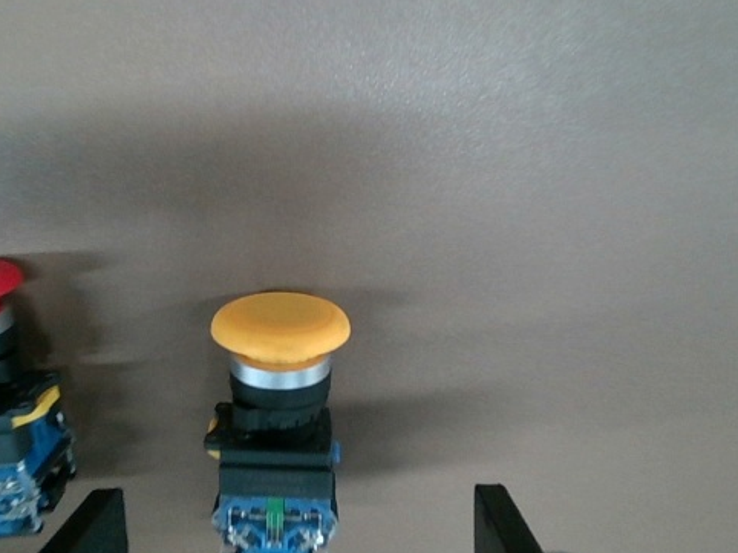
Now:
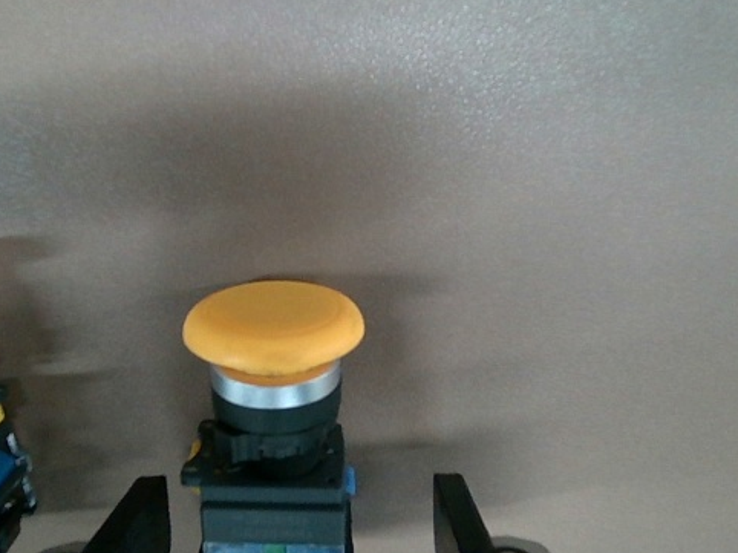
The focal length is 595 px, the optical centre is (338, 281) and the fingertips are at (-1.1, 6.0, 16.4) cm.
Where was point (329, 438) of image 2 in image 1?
[320, 418]
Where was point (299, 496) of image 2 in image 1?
[296, 459]
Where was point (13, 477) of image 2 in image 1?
[60, 447]
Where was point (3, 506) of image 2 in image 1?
[52, 470]
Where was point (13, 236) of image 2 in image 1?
[71, 251]
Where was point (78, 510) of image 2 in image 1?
[109, 477]
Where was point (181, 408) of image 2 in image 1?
[201, 392]
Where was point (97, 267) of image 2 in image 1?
[138, 277]
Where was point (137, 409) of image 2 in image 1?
[164, 393]
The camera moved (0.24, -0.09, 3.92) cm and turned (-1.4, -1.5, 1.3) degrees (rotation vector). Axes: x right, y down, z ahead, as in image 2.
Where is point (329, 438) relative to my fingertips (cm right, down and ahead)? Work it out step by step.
Same point in image 1: (320, 418)
Lens distortion: small
Corrected for the turn = (320, 418) rotated by (1.4, 1.5, -1.3) degrees = (339, 403)
Disparity in y = 403 - 438 = -35 px
Pixels from centre = 403 - 281 = 122 px
Depth = (focal length * move down - pixels from centre * move ahead) / disparity = (595 * (-0.09) - 122 * 3.92) / (-35) = (-53.55 - 478.24) / (-35) = -531.79 / (-35) = 15.2 cm
Right of the camera = (x - centre x) * depth / focal length = (329 - 338) * 15.2 / 595 = -0.2 cm
Down from the camera = (y - centre y) * depth / focal length = (438 - 281) * 15.2 / 595 = 4.0 cm
Offset = (right, down, depth) - fingertips = (-0.2, 4.0, 15.2) - (-1.1, 6.0, 16.4) = (0.9, -2.0, -1.2) cm
Would the fingertips close on that exact spot? no
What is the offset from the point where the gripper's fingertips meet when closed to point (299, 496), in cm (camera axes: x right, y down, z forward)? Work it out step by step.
Same point in image 1: (296, 459)
Lens distortion: small
Corrected for the turn = (296, 459) rotated by (1.4, 1.5, -1.3) degrees = (316, 444)
Disparity in y = 444 - 496 = -52 px
Pixels from centre = 444 - 281 = 163 px
Depth = (focal length * move down - pixels from centre * move ahead) / disparity = (595 * (-0.09) - 163 * 3.92) / (-52) = (-53.55 - 638.96) / (-52) = -692.51 / (-52) = 13.3 cm
Right of the camera = (x - centre x) * depth / focal length = (299 - 338) * 13.3 / 595 = -0.9 cm
Down from the camera = (y - centre y) * depth / focal length = (496 - 281) * 13.3 / 595 = 4.8 cm
Offset = (right, down, depth) - fingertips = (-0.9, 4.8, 13.3) - (-1.1, 6.0, 16.4) = (0.2, -1.2, -3.1) cm
Would the fingertips close on that exact spot? maybe
